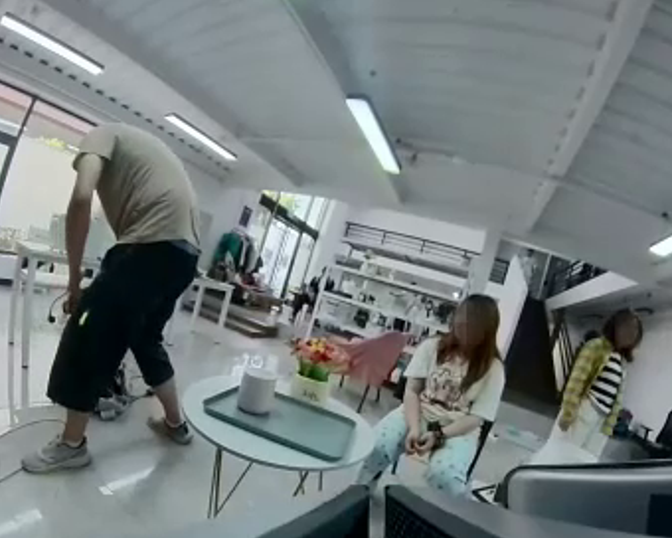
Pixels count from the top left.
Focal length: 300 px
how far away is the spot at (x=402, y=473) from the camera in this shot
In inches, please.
~62.4 in

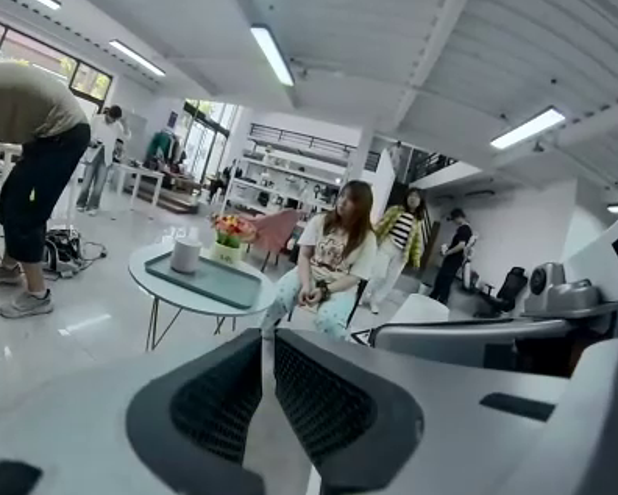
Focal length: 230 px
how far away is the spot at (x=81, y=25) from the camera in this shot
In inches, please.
~63.4 in

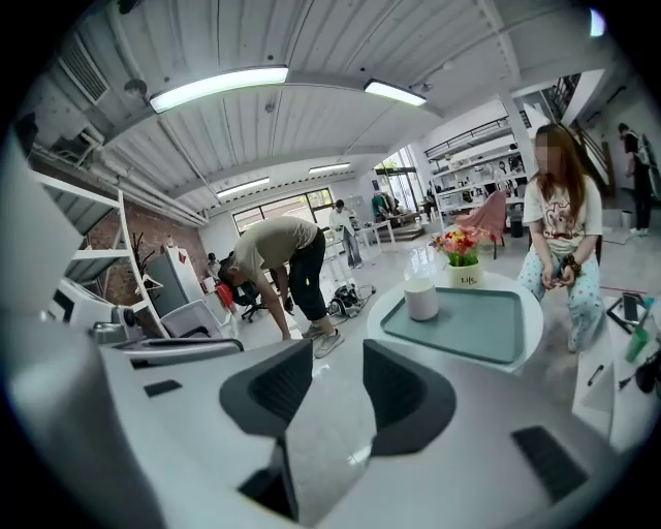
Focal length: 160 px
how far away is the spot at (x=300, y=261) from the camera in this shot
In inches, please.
~46.2 in

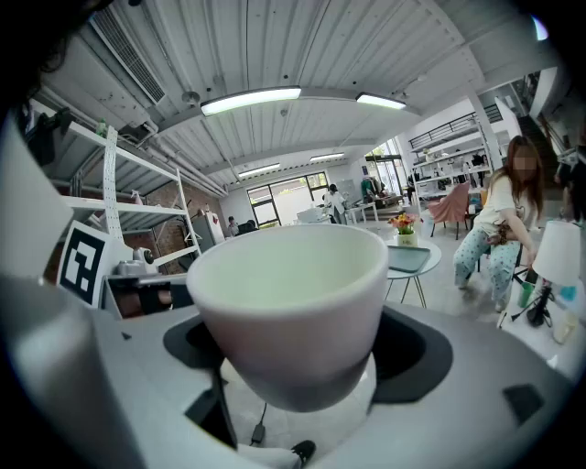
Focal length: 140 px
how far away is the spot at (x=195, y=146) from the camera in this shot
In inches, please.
~80.4 in

